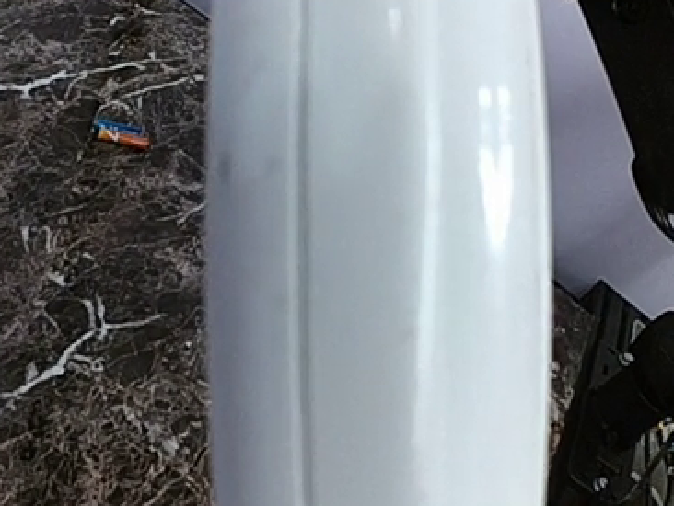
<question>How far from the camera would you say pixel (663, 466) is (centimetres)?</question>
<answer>52.9 centimetres.</answer>
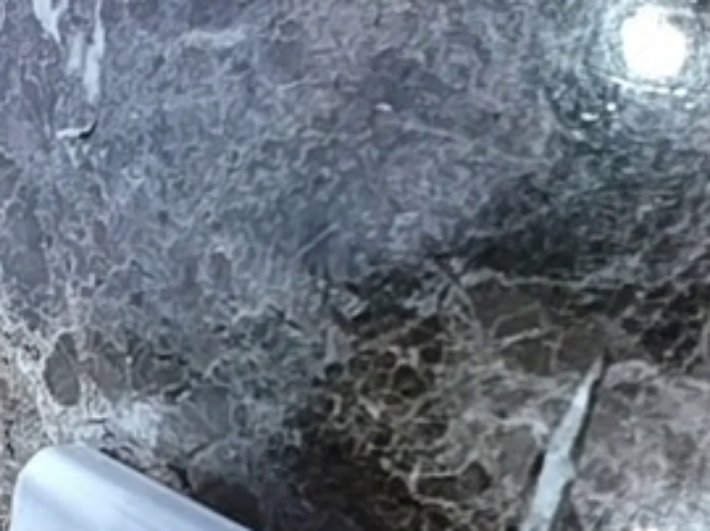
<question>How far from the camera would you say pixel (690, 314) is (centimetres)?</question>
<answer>9.2 centimetres.</answer>
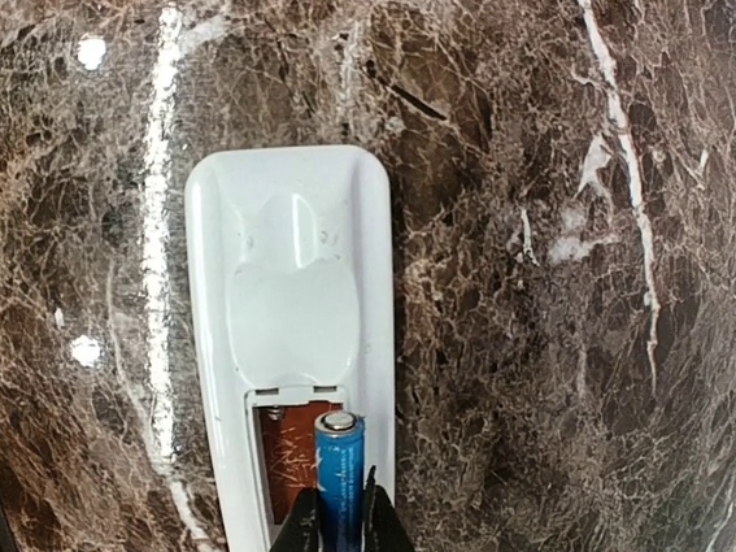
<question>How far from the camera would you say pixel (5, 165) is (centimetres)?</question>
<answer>10.0 centimetres.</answer>
